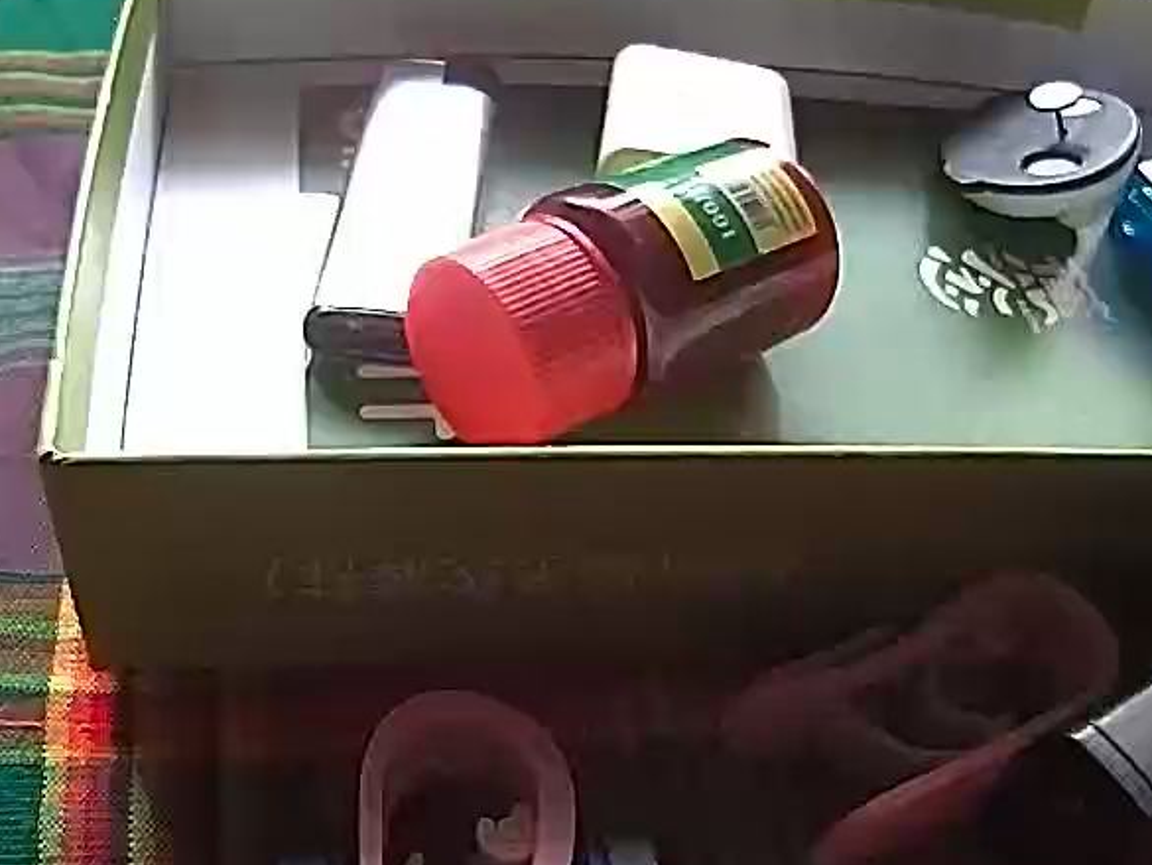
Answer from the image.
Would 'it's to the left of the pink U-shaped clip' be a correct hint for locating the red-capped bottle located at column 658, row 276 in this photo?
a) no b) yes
a)
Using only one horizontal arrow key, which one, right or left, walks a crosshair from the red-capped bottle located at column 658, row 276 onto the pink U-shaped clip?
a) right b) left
b)
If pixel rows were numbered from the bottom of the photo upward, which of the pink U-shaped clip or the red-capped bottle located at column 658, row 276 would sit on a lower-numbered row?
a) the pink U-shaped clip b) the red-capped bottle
a)
